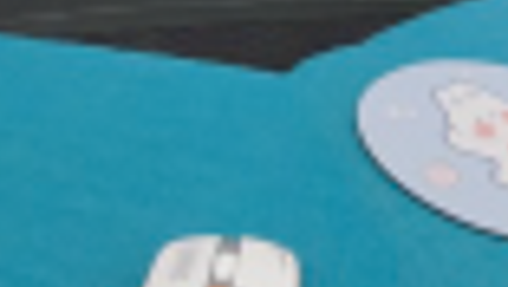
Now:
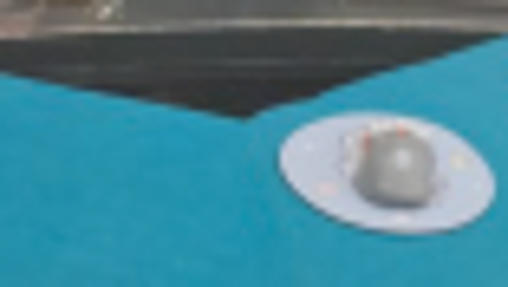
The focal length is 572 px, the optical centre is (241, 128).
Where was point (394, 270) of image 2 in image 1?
out of view
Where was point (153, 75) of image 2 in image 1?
[139, 19]
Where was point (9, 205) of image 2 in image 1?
out of view
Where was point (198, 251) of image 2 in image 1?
out of view
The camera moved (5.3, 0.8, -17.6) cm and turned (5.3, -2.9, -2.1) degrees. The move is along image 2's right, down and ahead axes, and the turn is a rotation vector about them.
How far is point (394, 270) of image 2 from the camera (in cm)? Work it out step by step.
Match in image 1: out of view, so can't triangulate
Depth by eye: about 38.6 cm
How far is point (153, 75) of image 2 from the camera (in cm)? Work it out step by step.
Match in image 1: (139, 19)
Lens distortion: small
Without the rotation = (139, 19) rotated by (-5.3, 2.9, 2.1) degrees = (173, 71)
Parallax in x = 173 - 153 = 20 px
Pixels from centre = 173 - 241 = -68 px
Depth = (focal length * move right - pixels from centre * move ahead) / parallax = (572 * 5.3 - (-68) * (-17.6)) / 20 = (3031.6 - 1196.8) / 20 = 1834.8 / 20 = 91.7 cm
